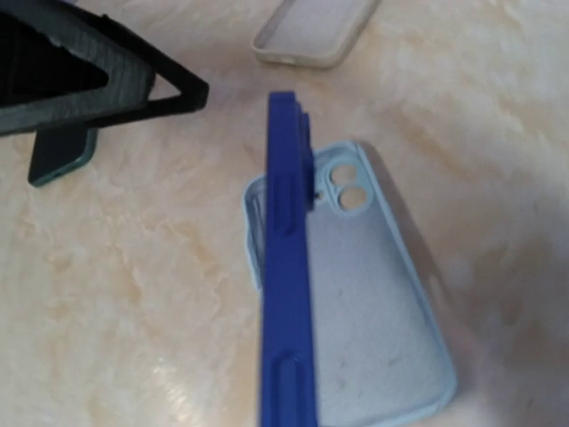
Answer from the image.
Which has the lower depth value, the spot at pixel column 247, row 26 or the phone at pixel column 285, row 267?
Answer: the phone at pixel column 285, row 267
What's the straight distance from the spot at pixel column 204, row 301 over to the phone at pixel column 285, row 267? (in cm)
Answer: approx. 18.8 cm
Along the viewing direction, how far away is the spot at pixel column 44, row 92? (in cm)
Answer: approx. 22.5 cm
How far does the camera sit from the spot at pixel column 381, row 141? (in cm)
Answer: approx. 25.7 cm
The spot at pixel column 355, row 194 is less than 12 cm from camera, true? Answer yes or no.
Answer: no
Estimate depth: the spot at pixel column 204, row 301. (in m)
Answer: approx. 0.250 m
